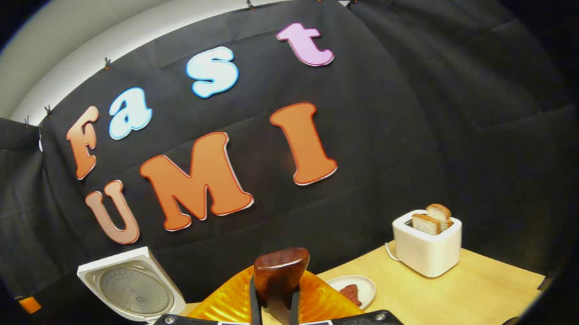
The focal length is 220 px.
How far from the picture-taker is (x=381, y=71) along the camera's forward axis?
0.723 meters

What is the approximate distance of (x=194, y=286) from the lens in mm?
628

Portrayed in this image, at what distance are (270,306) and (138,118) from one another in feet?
2.701

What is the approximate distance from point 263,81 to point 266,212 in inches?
19.73

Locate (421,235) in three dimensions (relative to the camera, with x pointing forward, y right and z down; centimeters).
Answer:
(39.2, 31.5, 18.7)

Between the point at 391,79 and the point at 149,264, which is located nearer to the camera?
the point at 149,264

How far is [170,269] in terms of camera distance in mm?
623

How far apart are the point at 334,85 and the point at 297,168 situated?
0.365m

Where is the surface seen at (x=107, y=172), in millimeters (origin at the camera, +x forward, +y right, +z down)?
(605, -730, 35)

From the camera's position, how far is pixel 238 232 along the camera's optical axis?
0.647 meters

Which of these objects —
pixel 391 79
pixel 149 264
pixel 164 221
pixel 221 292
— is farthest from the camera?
pixel 391 79

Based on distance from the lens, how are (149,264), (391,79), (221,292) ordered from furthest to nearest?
1. (391,79)
2. (149,264)
3. (221,292)

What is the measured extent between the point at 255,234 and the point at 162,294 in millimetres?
378

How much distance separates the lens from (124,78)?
24.37 inches

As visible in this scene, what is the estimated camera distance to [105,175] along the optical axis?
0.604 m

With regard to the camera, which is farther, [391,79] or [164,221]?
[391,79]

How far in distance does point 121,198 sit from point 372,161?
966 mm

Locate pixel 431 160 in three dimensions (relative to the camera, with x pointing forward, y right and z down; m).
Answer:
(0.713, 0.584, -0.019)

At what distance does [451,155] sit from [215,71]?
96.2cm

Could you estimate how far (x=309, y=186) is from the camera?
26.39 inches

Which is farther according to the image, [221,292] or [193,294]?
[193,294]

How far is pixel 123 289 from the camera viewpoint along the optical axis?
28.5 centimetres

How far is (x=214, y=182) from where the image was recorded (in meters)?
0.642
